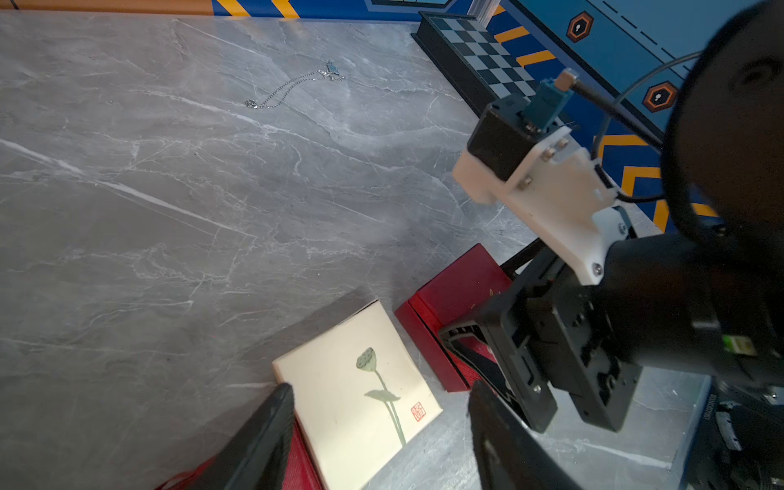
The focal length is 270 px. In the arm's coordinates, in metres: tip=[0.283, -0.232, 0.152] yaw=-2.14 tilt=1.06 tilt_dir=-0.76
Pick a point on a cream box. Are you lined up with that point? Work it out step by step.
Cream box: pixel (339, 395)
Where the gripper would land if it went straight down: (333, 409)
Offset right in the picture ≈ 0.004 m
Offset up in the picture ≈ 0.007 m
Picture right, in the arm's axes = (cos(yaw), sin(yaw)) = (cos(-2.14), sin(-2.14)) = (-0.539, -0.842)
Picture up, in the arm's axes = (-sin(yaw), cos(yaw)) = (0.842, -0.539)
Move = offset right × picture right + offset up × picture up = 0.004 × (-0.539, -0.842) + 0.007 × (0.842, -0.539) = (0.004, -0.007) m
Target = tip + move = (0.283, -0.232) + (0.004, -0.007) = (0.287, -0.239) m
Distance to move = √(0.004² + (-0.007)²) = 0.008 m
Lined up (within 0.02 m)? 0.008 < 0.02, so yes
